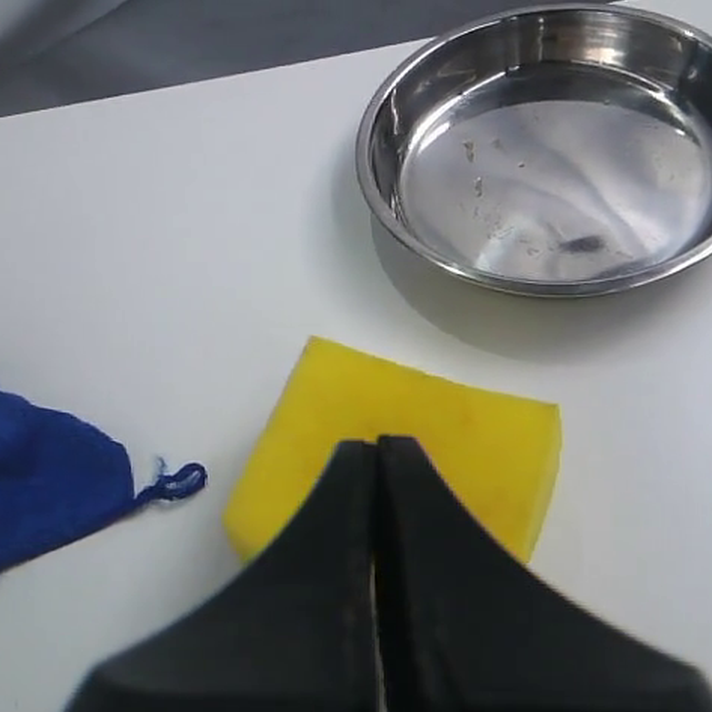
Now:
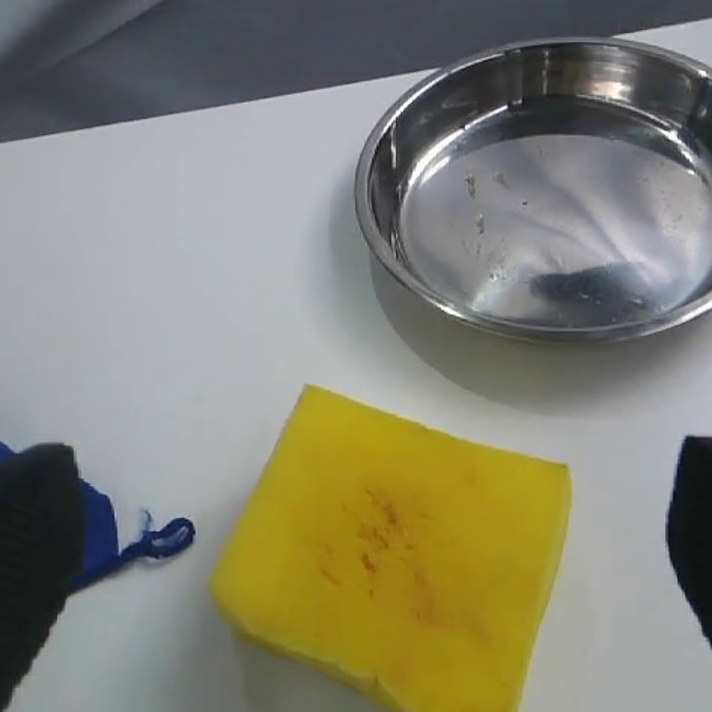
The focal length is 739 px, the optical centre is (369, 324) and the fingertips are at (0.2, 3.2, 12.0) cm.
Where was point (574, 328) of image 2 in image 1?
[566, 282]
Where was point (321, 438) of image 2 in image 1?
[325, 386]
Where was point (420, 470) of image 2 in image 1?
[420, 412]
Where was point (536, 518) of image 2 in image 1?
[527, 453]
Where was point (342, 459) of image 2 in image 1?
[346, 403]
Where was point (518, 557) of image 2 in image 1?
[509, 490]
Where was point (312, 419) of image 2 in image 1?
[317, 368]
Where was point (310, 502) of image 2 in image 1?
[316, 441]
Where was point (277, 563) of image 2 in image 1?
[286, 496]
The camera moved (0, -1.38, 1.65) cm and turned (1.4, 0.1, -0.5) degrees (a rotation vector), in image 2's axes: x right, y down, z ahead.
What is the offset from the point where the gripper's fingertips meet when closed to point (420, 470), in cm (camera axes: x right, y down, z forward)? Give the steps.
Same point in image 1: (420, 412)
Lens distortion: small
Corrected for the turn = (420, 412) rotated by (-1.4, -0.1, 0.5) degrees = (418, 431)
Shift in y = 431 - 470 = -39 px
Pixels from centre = 431 - 324 = 107 px
Depth = (focal length · move down - pixels from centre · move ahead) / shift = (739 · (-1.38) - 107 · 1.65) / (-39) = (-1019.82 - 176.55) / (-39) = -1196.37 / (-39) = 30.7 cm
Right of the camera = (x - centre x) · depth / focal length = (420 - 369) · 30.7 / 739 = 2.1 cm
Down from the camera = (y - centre y) · depth / focal length = (470 - 324) · 30.7 / 739 = 6.1 cm
Offset = (right, down, depth) - fingertips = (2.1, 6.1, 30.7) - (0.2, 3.2, 12.0) = (1.9, 2.9, 18.7) cm
Is that point where the fingertips would close? no
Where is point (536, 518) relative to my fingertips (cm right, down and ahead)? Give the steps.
Same point in image 1: (527, 453)
Lens distortion: small
Corrected for the turn = (527, 453) rotated by (-1.4, -0.1, 0.5) degrees = (525, 473)
Shift in y = 473 - 518 = -45 px
Pixels from centre = 473 - 324 = 149 px
Depth = (focal length · move down - pixels from centre · move ahead) / shift = (739 · (-1.38) - 149 · 1.65) / (-45) = (-1019.82 - 245.85) / (-45) = -1265.67 / (-45) = 28.1 cm
Right of the camera = (x - centre x) · depth / focal length = (536 - 369) · 28.1 / 739 = 6.4 cm
Down from the camera = (y - centre y) · depth / focal length = (518 - 324) · 28.1 / 739 = 7.4 cm
Offset = (right, down, depth) - fingertips = (6.4, 7.4, 28.1) - (0.2, 3.2, 12.0) = (6.2, 4.2, 16.1) cm
Is that point where the fingertips would close? no
